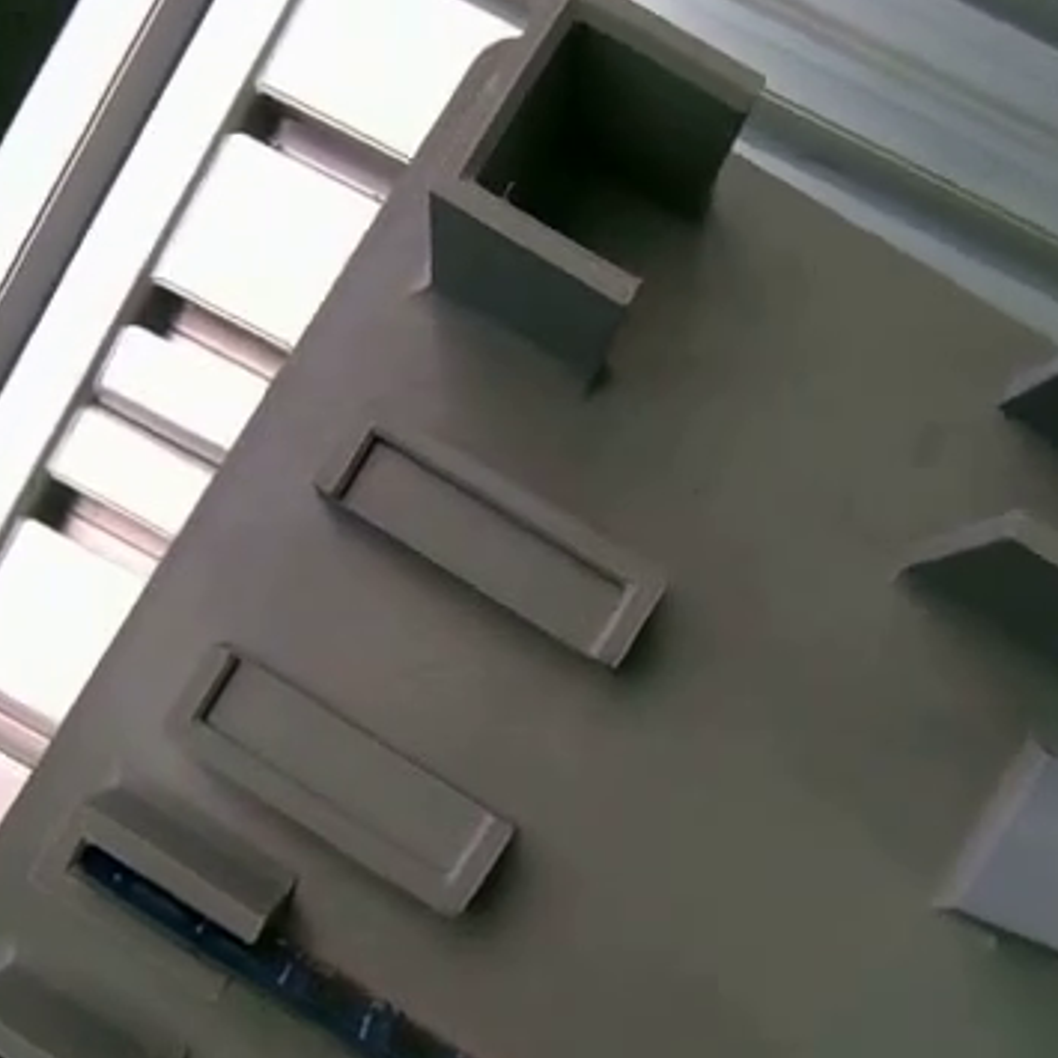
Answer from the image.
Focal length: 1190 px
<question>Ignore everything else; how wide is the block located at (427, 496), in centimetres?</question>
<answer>1.8 centimetres.</answer>
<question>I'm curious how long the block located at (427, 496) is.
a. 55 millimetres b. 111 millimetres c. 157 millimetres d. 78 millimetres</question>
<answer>a</answer>
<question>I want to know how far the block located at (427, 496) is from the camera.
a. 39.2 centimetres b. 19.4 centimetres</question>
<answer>b</answer>
